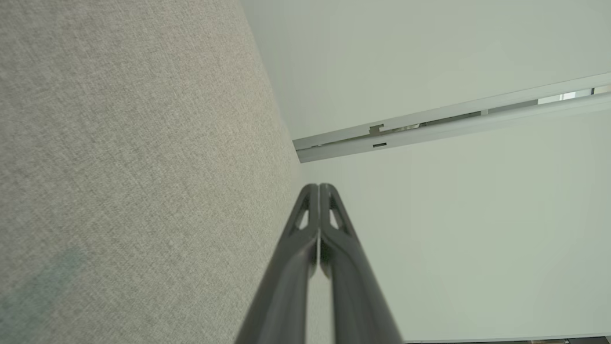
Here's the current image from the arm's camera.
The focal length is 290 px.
Question: As seen in the photo, which lies farther from the camera: pixel (x=20, y=83) or pixel (x=262, y=259)?
Answer: pixel (x=262, y=259)

Question: Please report the distance between the lens and pixel (x=131, y=64). A rough figure will do.
Answer: 7 in

Question: ok so pixel (x=583, y=145) and pixel (x=4, y=104), which one is further away from the camera in this shot
Answer: pixel (x=583, y=145)

Question: How far back from the lens is pixel (x=242, y=58)? A rough figure will do.
Answer: 13 in

Question: Tell me how far into the scene pixel (x=13, y=107) sits, measured from the camera. A rough figure will do.
Answer: 5 in

Question: How far apart are pixel (x=242, y=58) and pixel (x=583, y=145) in real space, point to point? A rough figure will do.
Answer: 33 in

